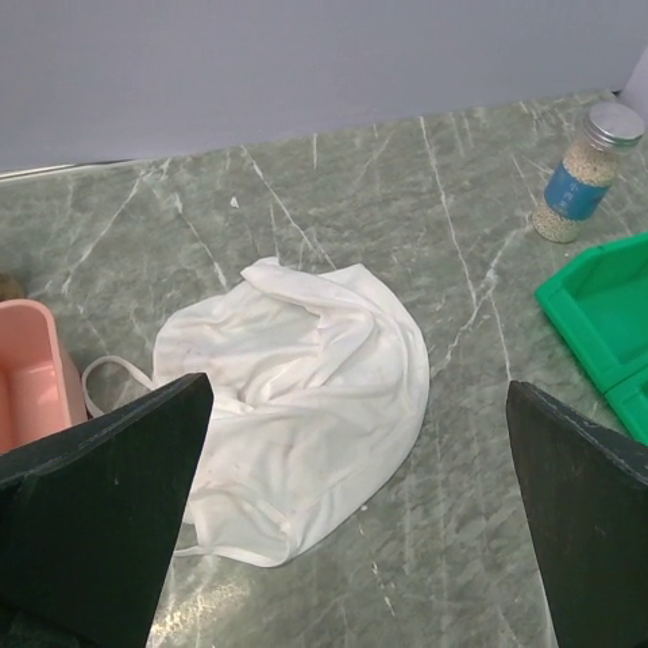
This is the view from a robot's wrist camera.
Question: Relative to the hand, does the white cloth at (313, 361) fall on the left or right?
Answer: left

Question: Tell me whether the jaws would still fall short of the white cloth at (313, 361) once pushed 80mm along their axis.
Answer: yep

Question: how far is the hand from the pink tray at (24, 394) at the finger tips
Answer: 41.0cm

